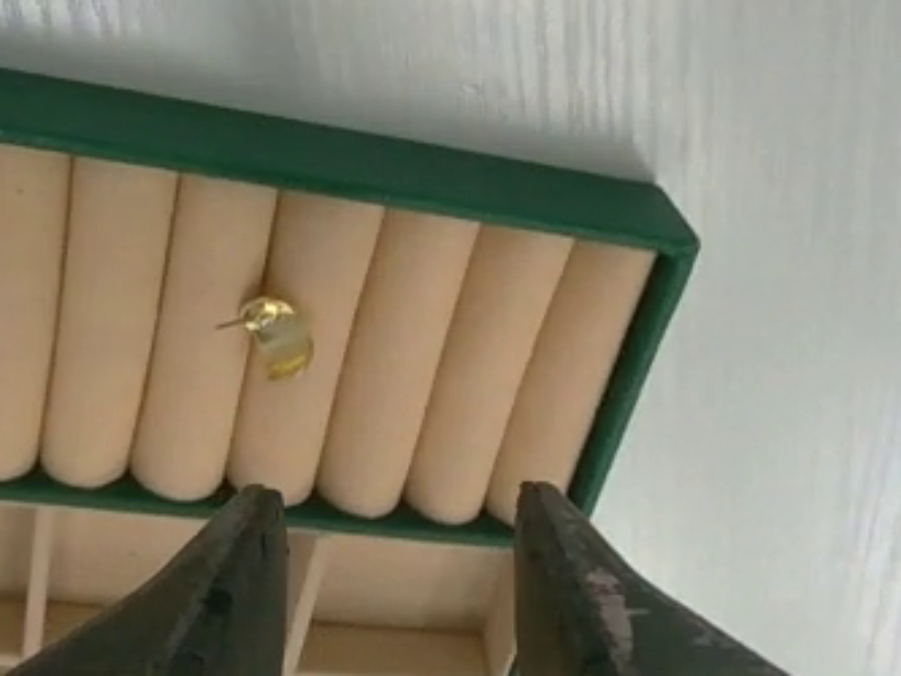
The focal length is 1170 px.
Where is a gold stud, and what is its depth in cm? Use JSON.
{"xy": [271, 333], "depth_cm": 19.4}
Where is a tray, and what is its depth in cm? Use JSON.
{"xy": [58, 93], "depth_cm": 18.4}
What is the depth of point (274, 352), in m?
0.196
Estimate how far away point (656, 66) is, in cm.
20.1
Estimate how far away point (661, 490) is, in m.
0.251
